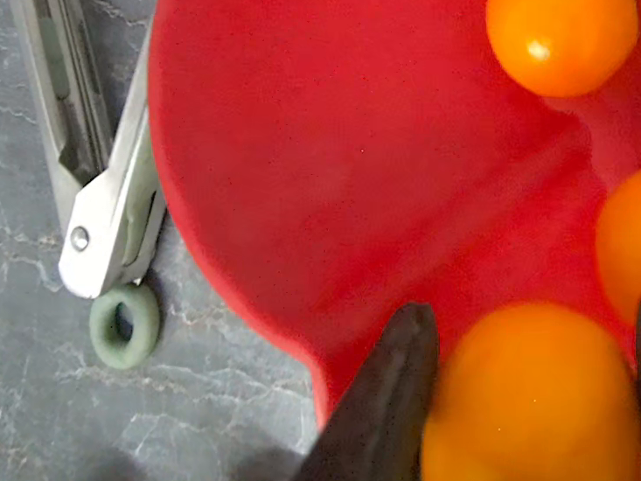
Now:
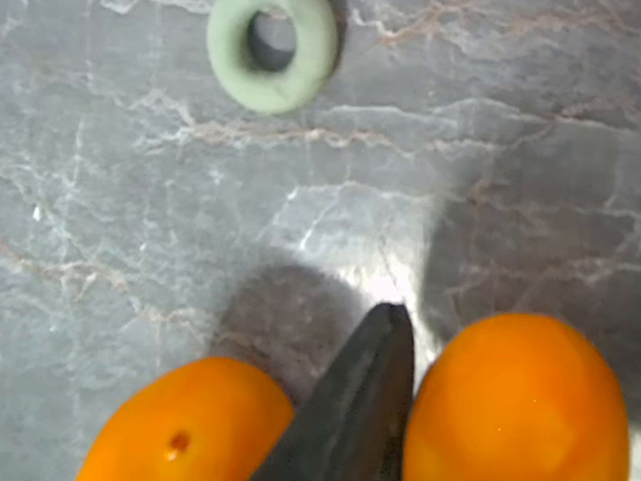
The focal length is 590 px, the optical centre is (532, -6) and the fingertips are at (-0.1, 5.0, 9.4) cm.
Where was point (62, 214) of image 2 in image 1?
[12, 416]
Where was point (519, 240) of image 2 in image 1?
[250, 463]
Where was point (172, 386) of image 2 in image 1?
out of view
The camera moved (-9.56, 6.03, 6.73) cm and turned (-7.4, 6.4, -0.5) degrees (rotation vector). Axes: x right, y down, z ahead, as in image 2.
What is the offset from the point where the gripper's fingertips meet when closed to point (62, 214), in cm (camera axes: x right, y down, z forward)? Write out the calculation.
In image 1: (12, 416)
Lens distortion: small
With the camera's turn undone = (12, 416) rotated by (7.4, -6.4, 0.5) degrees = (-70, 343)
Disparity in x = -70 - 62 = -132 px
Pixels from centre = -70 - 532 = -602 px
Depth = (focal length · move right - pixels from centre · move ahead) / disparity = (590 · (-9.56) - (-602) · 6.73) / (-132) = (-5640.4 - (-4051.46)) / (-132) = -1588.94 / (-132) = 12.0 cm
Right of the camera ≈ -9.6 cm
Down from the camera ≈ 4.2 cm
Offset = (right, down, depth) - fingertips = (-9.6, 4.2, 12.0) - (-0.1, 5.0, 9.4) = (-9.5, -0.8, 2.6) cm
Between the fingers? no
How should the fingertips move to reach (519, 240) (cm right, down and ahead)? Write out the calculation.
In image 1: (250, 463)
Lens distortion: small
With the camera's turn undone = (250, 463) rotated by (7.4, -6.4, 0.5) degrees = (191, 370)
Disparity in x = 191 - 519 = -328 px
Pixels from centre = 191 - 532 = -341 px
Depth = (focal length · move right - pixels from centre · move ahead) / disparity = (590 · (-9.56) - (-341) · 6.73) / (-328) = (-5640.4 - (-2294.93)) / (-328) = -3345.47 / (-328) = 10.2 cm
Right of the camera ≈ -0.2 cm
Down from the camera ≈ 4.0 cm
Offset = (right, down, depth) - fingertips = (-0.2, 4.0, 10.2) - (-0.1, 5.0, 9.4) = (-0.1, -1.0, 0.8) cm
Between the fingers? maybe
